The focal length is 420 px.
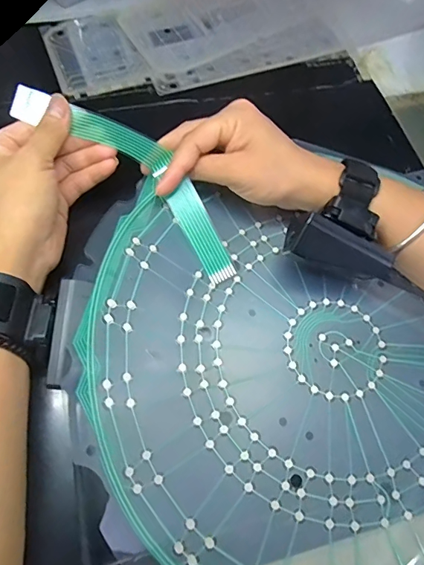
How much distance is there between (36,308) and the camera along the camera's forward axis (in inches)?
10.20

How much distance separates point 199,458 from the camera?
0.261 metres

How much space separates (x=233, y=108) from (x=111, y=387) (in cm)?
20.3

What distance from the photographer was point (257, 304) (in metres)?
0.310

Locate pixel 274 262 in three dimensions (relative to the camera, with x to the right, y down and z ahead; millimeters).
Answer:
(49, -15, 326)

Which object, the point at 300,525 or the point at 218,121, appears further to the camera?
the point at 218,121

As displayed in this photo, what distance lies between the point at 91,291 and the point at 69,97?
213 millimetres

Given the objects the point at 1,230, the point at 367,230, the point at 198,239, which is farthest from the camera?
the point at 198,239

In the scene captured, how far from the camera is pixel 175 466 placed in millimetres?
254

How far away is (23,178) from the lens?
25.7cm

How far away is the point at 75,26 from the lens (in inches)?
16.09

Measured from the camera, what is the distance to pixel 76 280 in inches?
10.48

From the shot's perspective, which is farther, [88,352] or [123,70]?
[123,70]

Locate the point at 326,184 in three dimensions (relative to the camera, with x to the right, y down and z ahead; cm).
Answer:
(8.1, -6.9, 29.5)

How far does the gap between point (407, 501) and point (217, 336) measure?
0.527 feet

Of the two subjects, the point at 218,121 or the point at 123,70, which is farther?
the point at 123,70

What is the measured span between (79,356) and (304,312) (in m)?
0.162

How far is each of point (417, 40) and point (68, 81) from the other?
35.5 centimetres

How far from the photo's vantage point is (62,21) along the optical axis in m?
0.411

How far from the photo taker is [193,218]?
31.0 centimetres

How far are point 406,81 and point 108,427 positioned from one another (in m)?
0.425

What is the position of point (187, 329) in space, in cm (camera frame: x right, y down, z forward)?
(-1.7, 3.3, 28.9)

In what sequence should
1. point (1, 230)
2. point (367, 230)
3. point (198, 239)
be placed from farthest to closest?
point (198, 239)
point (367, 230)
point (1, 230)
